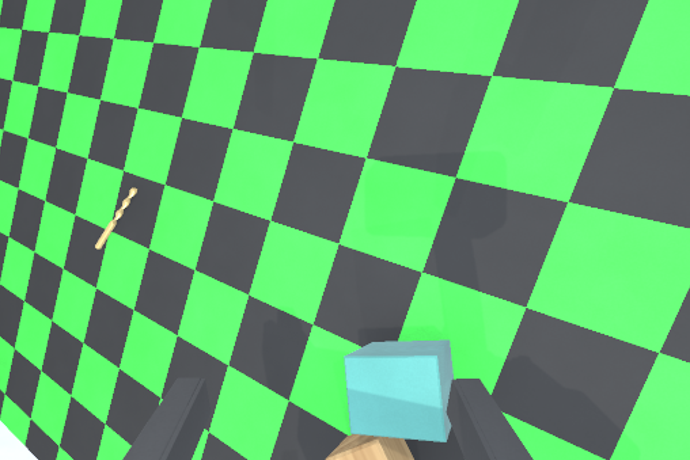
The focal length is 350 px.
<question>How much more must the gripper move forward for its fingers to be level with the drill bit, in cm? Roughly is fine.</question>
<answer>In the pointing direction, the distance still to close between the jaws and the drill bit is 18 centimetres.</answer>
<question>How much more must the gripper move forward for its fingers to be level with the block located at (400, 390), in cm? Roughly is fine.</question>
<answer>In the pointing direction, the distance still to close between the jaws and the block located at (400, 390) is 2 centimetres.</answer>
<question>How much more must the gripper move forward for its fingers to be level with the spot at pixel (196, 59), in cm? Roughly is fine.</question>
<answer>In the pointing direction, the distance still to close between the jaws and the spot at pixel (196, 59) is 19 centimetres.</answer>
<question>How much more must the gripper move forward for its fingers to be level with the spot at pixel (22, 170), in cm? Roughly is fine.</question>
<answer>In the pointing direction, the distance still to close between the jaws and the spot at pixel (22, 170) is 26 centimetres.</answer>
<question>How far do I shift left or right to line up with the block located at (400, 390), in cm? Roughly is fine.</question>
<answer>With respect to the gripper tips, the lateral displacement of the block located at (400, 390) is 3 centimetres right.</answer>
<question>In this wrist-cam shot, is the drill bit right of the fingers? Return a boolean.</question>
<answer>false</answer>
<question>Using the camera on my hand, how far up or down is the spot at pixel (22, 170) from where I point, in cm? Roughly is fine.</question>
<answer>In the wrist camera image, the vertical offset of the spot at pixel (22, 170) from the gripper's pointing line is 4 centimetres up.</answer>
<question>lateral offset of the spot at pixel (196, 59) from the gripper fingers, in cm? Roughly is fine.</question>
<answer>Compared with the fingertips, the spot at pixel (196, 59) sits off to the side by 9 centimetres left.</answer>
